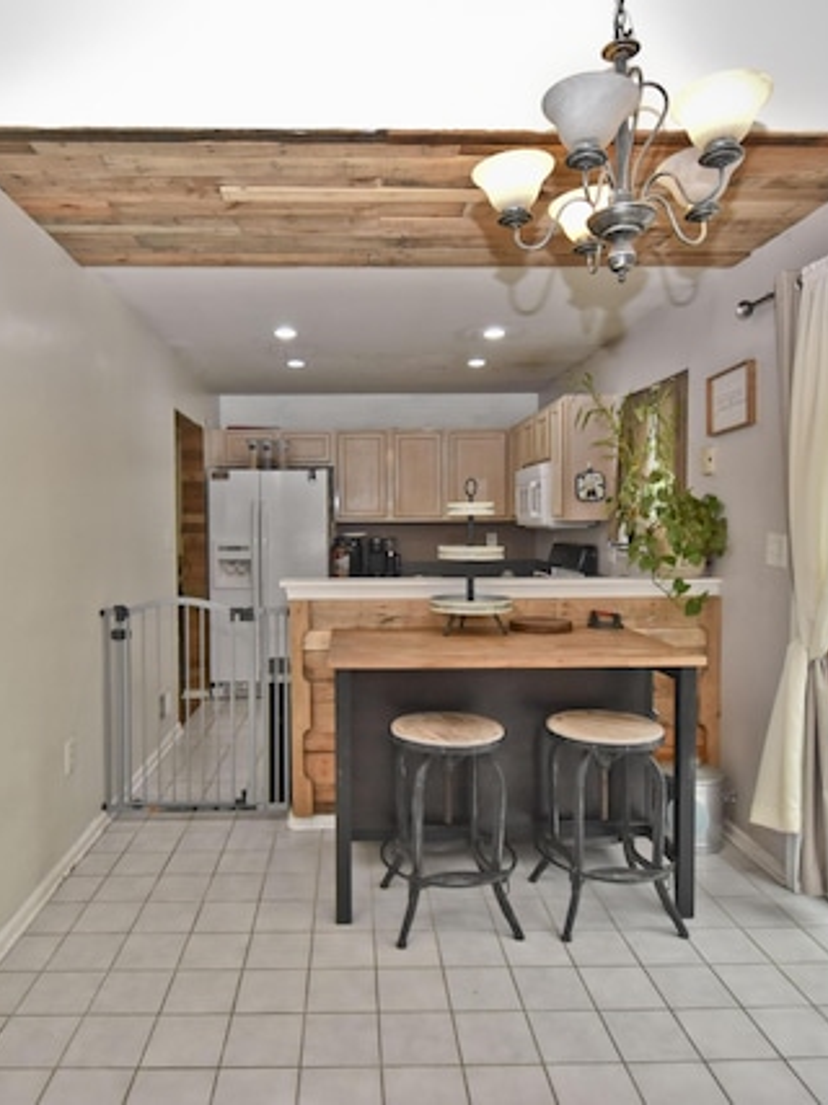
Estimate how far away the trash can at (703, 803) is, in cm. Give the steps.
Edges: (699, 763), (703, 853)
True span ≈ 36.5 cm
Span in the image = √((703 − 699)² + (853 − 763)²) = 90 px
Focal length ≈ 680 px
Depth = focal length × true span / span in the image = 680 × 36.5 / 90 = 275.8 cm
